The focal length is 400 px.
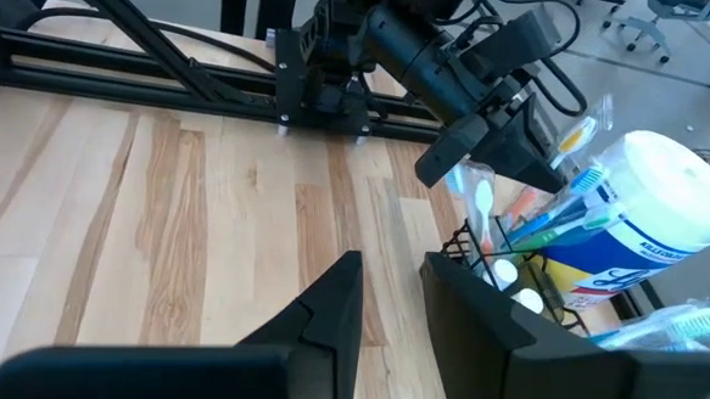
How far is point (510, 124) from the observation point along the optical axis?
310mm

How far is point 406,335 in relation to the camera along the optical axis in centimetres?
39.1

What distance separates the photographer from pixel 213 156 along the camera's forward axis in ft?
1.48

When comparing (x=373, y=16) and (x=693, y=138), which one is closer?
(x=373, y=16)

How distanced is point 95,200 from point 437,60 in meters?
0.34

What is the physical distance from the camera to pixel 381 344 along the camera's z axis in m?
0.38

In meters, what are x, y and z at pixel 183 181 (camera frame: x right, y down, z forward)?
(-0.182, -0.019, 0.418)

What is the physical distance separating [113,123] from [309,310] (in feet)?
1.51

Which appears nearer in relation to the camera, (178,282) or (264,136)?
(178,282)

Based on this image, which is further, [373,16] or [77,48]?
[77,48]

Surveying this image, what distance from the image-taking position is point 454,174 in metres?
0.31

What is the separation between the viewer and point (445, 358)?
0.09 metres

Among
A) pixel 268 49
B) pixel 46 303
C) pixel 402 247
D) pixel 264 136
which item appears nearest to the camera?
pixel 46 303

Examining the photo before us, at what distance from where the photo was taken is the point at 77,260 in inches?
13.28

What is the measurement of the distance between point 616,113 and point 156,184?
332.5 cm

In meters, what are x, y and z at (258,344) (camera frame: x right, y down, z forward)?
(-0.014, 0.021, 0.058)

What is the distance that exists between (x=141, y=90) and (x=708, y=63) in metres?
5.74

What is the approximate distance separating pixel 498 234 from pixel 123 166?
37.7cm

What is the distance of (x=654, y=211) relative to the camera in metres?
0.30

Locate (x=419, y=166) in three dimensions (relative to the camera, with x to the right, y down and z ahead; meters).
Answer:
(0.046, -0.024, 0.283)

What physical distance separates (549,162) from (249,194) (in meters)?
0.30

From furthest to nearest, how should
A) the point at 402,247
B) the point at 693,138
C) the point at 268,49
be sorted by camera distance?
the point at 693,138, the point at 268,49, the point at 402,247

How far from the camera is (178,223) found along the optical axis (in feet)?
1.27
